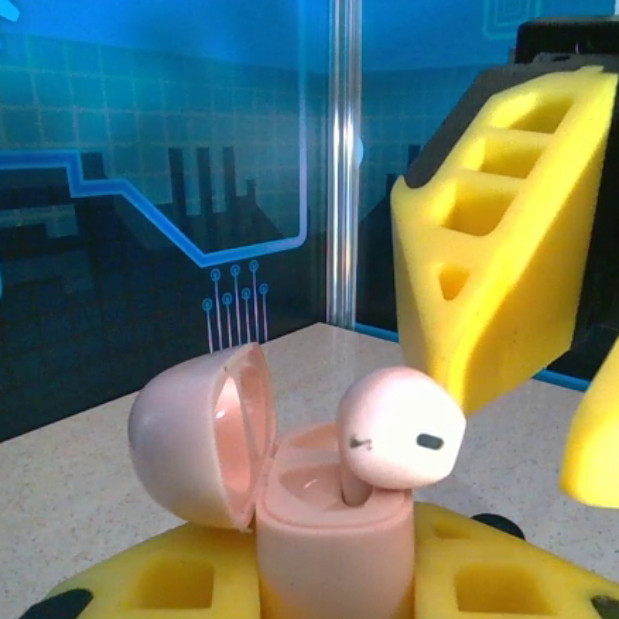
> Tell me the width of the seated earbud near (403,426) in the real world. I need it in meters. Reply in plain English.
0.016 m
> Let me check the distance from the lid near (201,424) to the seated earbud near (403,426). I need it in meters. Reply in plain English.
roughly 0.023 m
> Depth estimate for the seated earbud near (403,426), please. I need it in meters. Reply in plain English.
Somewhere near 0.065 m.
